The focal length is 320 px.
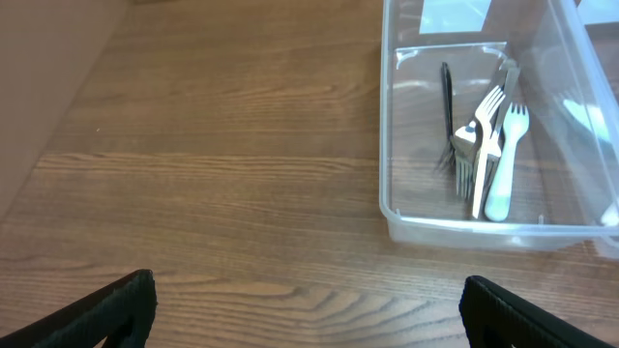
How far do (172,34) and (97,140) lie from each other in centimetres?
24.7

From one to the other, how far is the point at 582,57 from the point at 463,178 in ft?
0.501

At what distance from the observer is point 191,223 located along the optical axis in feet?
1.294

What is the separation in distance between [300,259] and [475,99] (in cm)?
29.9

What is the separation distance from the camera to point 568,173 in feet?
1.100

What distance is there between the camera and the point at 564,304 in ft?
0.928

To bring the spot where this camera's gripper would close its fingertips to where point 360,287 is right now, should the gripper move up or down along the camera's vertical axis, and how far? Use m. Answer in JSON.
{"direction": "down", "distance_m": 0.082}

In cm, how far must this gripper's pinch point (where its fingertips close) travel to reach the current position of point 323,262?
25.4

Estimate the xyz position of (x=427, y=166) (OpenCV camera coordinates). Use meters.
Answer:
(0.137, -0.010, 0.371)

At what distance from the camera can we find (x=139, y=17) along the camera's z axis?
644 millimetres

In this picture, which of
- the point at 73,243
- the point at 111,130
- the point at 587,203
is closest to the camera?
the point at 587,203

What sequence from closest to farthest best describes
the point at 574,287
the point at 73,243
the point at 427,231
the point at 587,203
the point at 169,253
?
the point at 427,231, the point at 574,287, the point at 587,203, the point at 169,253, the point at 73,243

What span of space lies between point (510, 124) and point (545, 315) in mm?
356

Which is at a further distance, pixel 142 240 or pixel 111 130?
pixel 111 130

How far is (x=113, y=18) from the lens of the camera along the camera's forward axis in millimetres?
638

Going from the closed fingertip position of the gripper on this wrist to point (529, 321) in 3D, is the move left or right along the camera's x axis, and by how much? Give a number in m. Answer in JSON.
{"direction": "right", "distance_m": 0.048}

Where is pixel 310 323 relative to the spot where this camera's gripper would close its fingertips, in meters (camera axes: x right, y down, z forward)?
(0.001, 0.116, 0.220)

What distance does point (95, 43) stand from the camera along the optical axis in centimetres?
59.9

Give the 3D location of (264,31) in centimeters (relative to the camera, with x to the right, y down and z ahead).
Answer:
(-8.1, -25.1, 54.5)

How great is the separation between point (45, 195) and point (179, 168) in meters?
0.216

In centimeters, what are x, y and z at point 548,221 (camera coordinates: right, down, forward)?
(24.2, 4.7, 31.6)

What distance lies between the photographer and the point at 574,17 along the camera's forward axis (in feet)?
1.009

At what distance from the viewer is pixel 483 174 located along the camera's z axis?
34.1cm

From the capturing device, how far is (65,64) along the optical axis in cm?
54.4

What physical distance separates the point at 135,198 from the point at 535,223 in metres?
0.483

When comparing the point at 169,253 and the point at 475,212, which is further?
the point at 169,253
